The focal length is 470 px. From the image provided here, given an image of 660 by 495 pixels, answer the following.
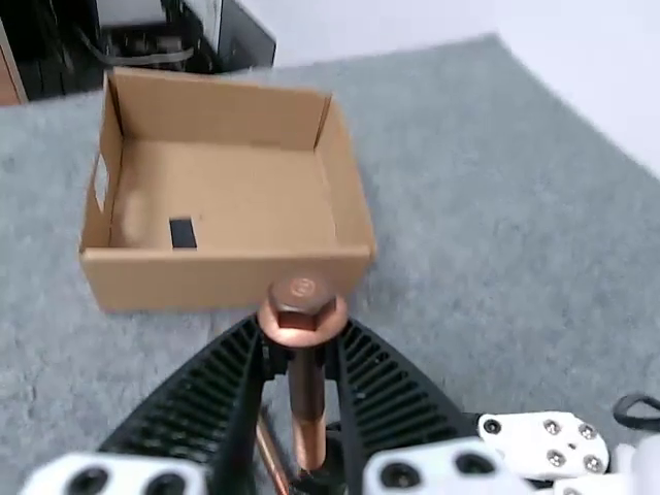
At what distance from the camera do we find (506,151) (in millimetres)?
545

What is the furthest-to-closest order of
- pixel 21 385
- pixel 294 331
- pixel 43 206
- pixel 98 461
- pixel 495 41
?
pixel 495 41, pixel 43 206, pixel 21 385, pixel 294 331, pixel 98 461

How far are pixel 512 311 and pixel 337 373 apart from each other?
0.336m

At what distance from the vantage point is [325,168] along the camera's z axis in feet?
1.445

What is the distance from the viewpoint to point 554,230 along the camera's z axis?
478 millimetres

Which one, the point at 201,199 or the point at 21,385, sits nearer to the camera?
the point at 21,385

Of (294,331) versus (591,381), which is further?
(591,381)

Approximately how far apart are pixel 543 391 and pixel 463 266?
118 mm

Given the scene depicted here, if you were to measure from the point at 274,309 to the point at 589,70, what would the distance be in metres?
0.654

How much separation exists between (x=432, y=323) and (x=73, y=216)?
295 millimetres

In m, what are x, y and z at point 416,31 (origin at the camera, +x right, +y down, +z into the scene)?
(0.158, -0.339, 0.757)

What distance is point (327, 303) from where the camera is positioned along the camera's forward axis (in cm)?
10.9

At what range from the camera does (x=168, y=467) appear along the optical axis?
0.074 meters

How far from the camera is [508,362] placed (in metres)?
0.367

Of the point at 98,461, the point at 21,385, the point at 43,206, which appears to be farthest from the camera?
the point at 43,206

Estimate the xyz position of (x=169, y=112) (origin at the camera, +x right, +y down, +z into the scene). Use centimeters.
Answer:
(-12.8, -11.2, 40.8)

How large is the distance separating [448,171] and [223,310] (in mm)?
289

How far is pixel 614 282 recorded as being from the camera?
1.481 ft

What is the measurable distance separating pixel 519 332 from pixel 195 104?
334mm

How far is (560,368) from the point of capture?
0.375m

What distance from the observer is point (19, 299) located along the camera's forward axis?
32.9 centimetres

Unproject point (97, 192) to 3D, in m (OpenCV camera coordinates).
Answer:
(-0.161, -0.037, 0.344)

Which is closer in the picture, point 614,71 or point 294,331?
point 294,331
